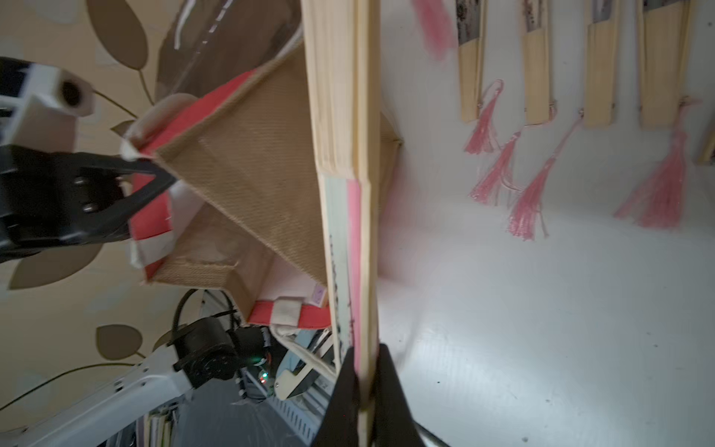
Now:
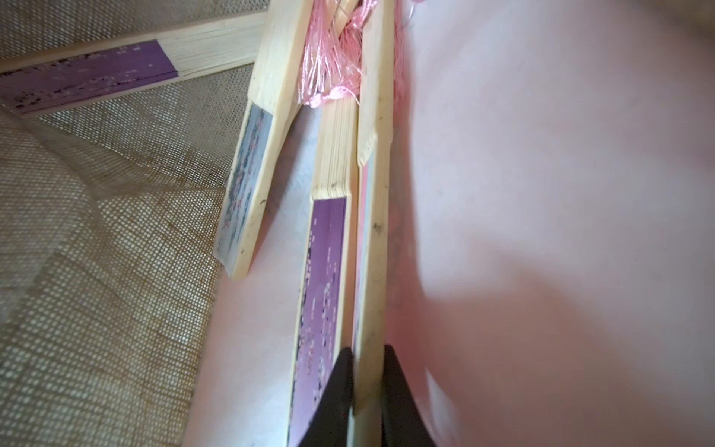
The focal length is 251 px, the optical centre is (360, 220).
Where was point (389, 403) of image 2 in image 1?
on the gripper
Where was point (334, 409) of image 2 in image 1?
on the gripper
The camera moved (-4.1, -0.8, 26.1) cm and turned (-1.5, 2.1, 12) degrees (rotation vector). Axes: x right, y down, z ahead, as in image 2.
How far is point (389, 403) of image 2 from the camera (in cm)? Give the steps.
Same point in image 1: it moves with the camera, so can't triangulate
Depth by eye ≈ 6.9 cm
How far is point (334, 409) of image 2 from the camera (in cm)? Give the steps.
Same point in image 1: it moves with the camera, so can't triangulate
Depth by eye ≈ 6.7 cm
